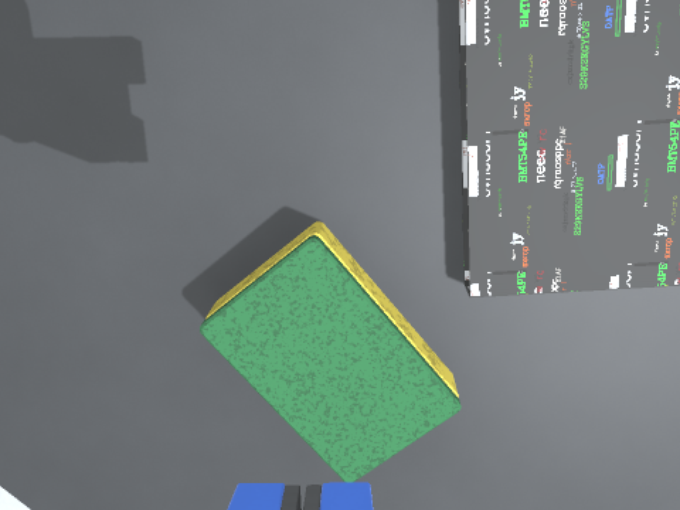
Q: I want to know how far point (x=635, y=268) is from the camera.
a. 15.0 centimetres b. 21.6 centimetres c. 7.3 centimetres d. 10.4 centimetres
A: b
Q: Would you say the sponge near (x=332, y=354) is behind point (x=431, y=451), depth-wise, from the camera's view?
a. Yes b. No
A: b
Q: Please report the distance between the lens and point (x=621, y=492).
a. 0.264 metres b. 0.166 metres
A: a
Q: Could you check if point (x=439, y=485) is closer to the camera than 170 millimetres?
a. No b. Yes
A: a
